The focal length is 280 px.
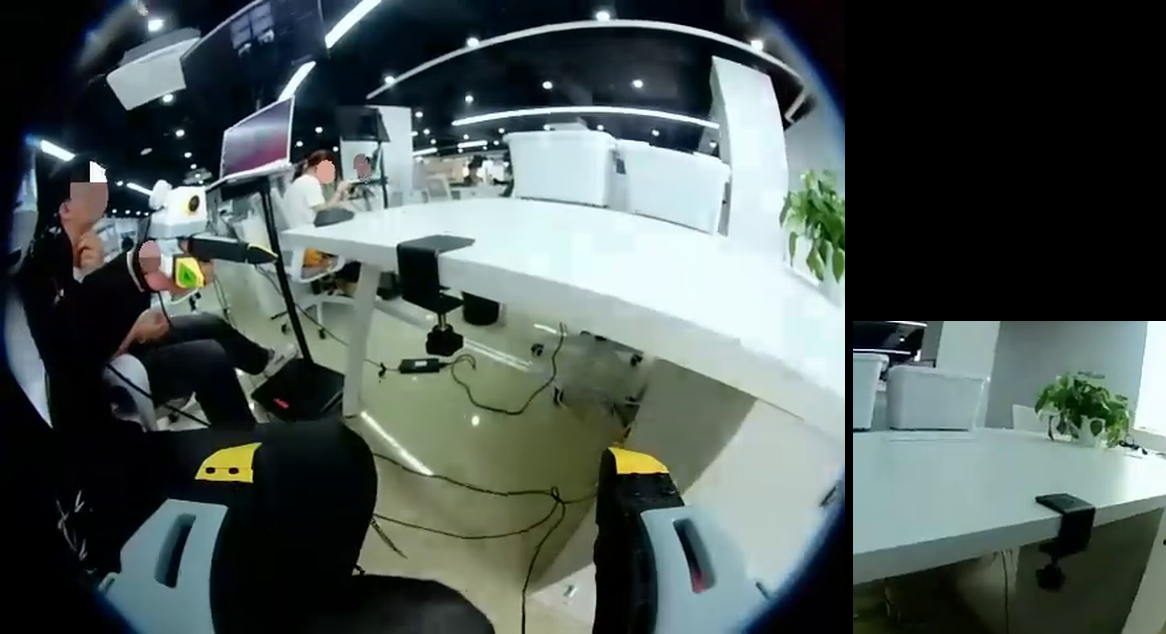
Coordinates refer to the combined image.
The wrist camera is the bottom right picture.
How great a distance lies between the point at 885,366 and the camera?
0.92 meters

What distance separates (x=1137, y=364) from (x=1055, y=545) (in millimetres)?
2764

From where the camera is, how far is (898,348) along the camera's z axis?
5.70 meters

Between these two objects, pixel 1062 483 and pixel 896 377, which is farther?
pixel 896 377

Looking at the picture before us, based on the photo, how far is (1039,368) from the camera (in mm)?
3594

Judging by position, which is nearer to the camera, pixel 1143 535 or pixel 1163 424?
pixel 1143 535

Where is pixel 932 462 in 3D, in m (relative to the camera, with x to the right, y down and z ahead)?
(-0.135, -0.029, 0.484)

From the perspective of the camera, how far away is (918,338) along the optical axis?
5481 mm

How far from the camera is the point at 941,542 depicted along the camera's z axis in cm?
20.7

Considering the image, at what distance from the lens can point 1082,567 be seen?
0.62 m

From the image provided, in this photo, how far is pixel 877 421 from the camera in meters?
1.02

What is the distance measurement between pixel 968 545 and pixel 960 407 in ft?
3.14

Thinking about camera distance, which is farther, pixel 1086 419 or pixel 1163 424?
pixel 1163 424

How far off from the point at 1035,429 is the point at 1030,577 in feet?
3.85

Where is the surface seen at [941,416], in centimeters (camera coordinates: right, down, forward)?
(-26.7, -24.2, 107.4)

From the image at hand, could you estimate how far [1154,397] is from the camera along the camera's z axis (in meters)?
2.35

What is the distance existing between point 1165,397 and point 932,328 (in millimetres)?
2703
